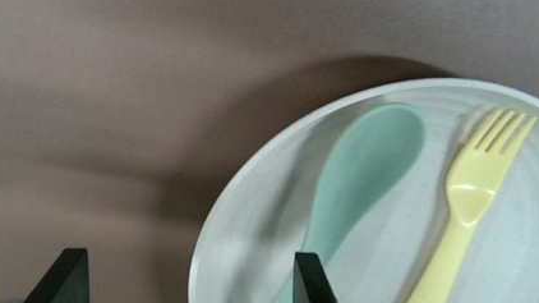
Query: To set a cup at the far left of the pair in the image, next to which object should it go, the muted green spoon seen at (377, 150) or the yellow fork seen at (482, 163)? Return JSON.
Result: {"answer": "the muted green spoon"}
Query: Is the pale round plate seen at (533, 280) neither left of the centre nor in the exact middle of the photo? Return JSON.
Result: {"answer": "yes"}
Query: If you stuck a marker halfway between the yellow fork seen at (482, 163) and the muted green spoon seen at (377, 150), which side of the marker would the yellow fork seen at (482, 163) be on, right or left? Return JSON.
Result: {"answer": "right"}
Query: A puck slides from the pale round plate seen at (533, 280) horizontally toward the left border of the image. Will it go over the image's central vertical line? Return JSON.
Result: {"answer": "yes"}
